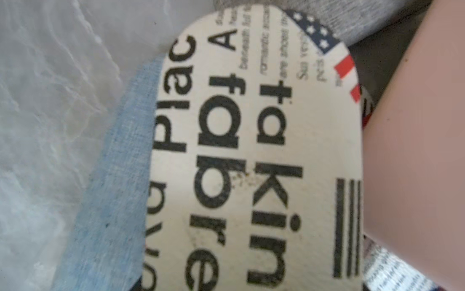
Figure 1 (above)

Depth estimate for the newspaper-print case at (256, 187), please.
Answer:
roughly 72 mm
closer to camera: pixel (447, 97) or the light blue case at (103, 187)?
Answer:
pixel (447, 97)
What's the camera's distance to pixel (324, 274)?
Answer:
roughly 71 mm
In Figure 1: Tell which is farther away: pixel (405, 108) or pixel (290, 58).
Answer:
pixel (405, 108)
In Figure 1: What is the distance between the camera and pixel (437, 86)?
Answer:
roughly 99 mm
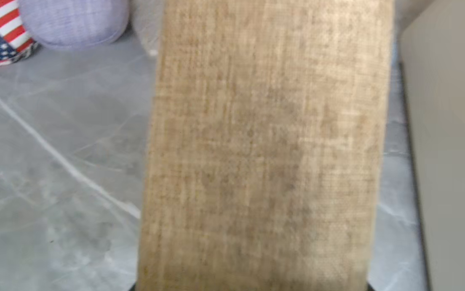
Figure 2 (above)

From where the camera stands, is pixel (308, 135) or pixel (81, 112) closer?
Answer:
pixel (308, 135)
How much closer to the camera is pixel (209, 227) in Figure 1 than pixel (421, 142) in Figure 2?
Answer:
150 mm
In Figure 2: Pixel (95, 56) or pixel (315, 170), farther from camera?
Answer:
pixel (95, 56)
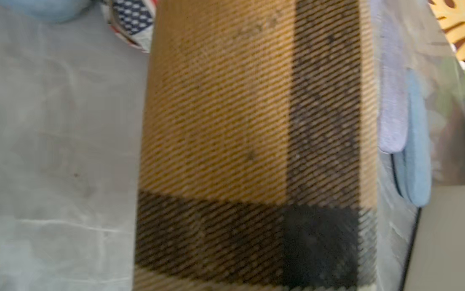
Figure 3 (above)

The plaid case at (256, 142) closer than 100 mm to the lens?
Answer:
yes
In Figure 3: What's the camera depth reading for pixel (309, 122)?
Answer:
roughly 65 mm
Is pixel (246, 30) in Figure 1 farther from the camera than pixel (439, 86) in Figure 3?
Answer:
no
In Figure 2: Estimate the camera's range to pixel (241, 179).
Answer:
roughly 64 mm
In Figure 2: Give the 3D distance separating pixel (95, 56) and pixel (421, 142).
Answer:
roughly 262 mm
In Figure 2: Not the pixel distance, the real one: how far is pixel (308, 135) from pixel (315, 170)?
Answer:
roughly 7 mm
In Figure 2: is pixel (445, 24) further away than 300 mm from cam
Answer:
no
